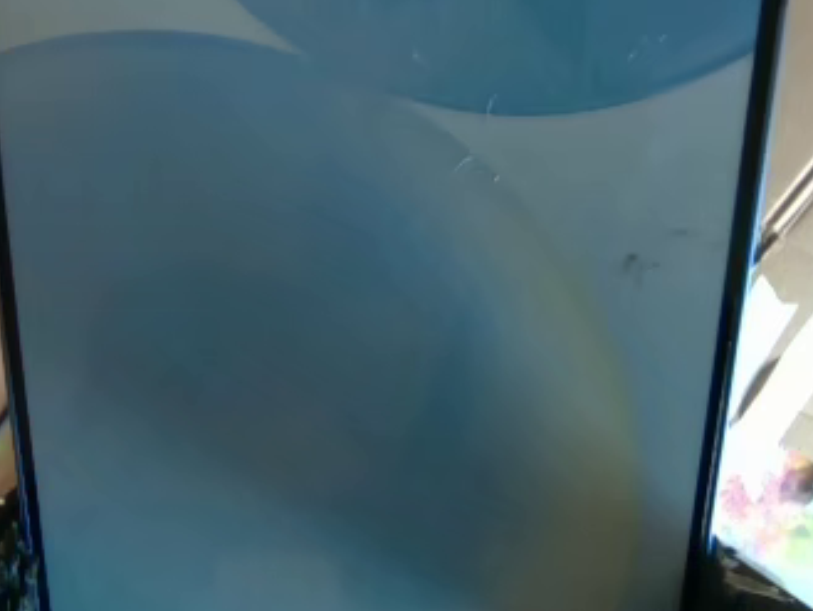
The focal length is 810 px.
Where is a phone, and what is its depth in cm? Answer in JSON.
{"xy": [374, 92], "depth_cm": 7.7}
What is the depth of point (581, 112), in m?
0.08
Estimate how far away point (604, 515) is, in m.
0.09
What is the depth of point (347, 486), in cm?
8.8
